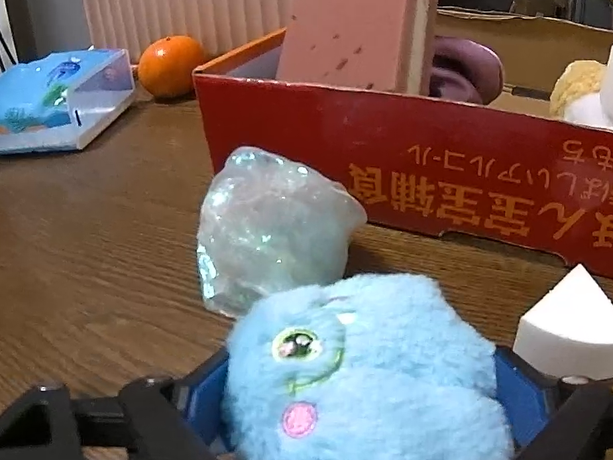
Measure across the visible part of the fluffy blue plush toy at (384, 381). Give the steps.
Physical size: about 6.9 cm
Opposite edges: (226, 378), (496, 384)
Size in the image = sqrt((496 - 226)^2 + (384 - 378)^2) = 270 px
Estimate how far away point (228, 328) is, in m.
0.190
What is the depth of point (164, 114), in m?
0.383
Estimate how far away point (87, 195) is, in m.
0.282
